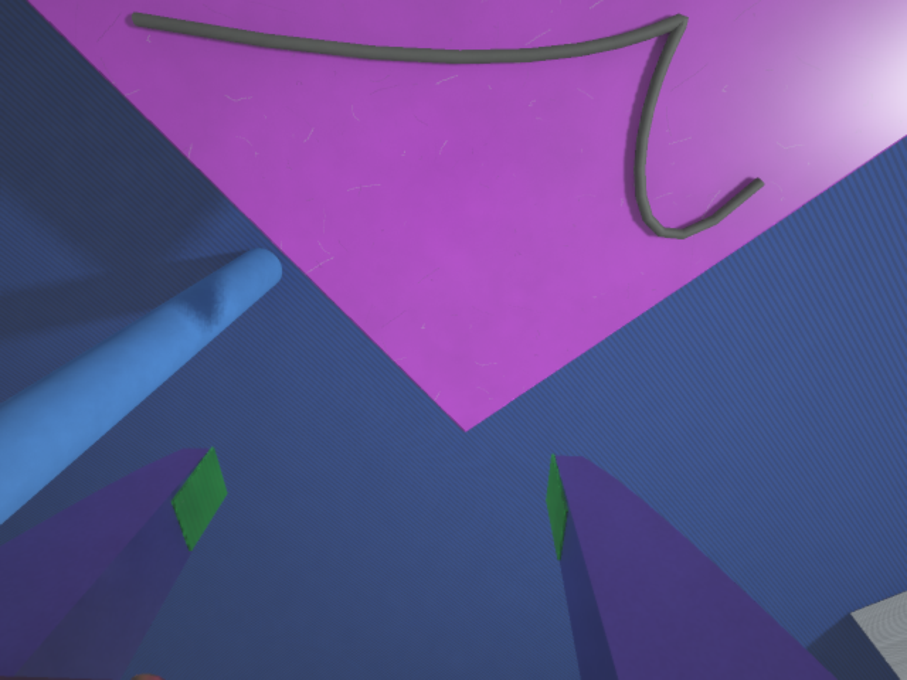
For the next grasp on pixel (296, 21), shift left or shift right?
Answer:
Left
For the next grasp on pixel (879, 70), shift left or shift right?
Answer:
Right
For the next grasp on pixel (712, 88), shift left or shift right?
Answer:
Right
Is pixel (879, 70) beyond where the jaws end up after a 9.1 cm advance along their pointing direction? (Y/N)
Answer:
Y
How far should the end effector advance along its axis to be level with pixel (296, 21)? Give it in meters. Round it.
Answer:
0.21 m
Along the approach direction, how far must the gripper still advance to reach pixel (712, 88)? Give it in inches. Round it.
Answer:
8 in
